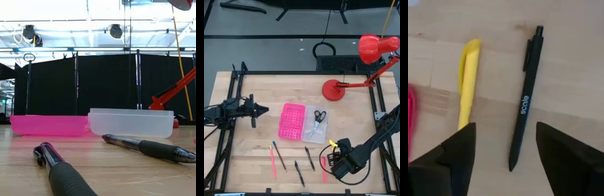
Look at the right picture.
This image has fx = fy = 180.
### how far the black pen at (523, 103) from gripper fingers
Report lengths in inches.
2.4in

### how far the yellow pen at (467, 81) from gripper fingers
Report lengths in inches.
2.7in

